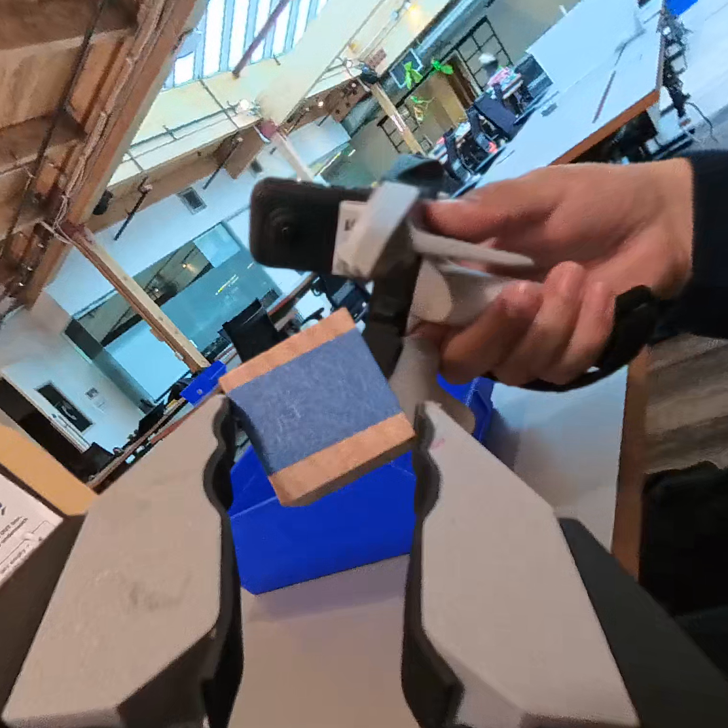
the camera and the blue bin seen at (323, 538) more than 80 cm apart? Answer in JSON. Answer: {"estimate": false}
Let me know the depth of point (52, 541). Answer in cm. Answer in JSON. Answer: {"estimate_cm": 7.9}
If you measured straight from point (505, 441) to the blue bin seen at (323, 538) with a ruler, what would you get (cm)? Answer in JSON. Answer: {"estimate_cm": 17.9}
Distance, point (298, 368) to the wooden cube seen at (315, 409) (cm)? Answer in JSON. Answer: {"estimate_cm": 1.2}
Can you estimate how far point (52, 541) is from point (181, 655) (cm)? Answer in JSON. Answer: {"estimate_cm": 3.4}
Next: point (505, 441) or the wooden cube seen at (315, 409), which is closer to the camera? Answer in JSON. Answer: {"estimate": "wooden cube seen at (315, 409)"}
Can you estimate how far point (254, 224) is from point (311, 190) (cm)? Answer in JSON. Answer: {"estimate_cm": 3.5}
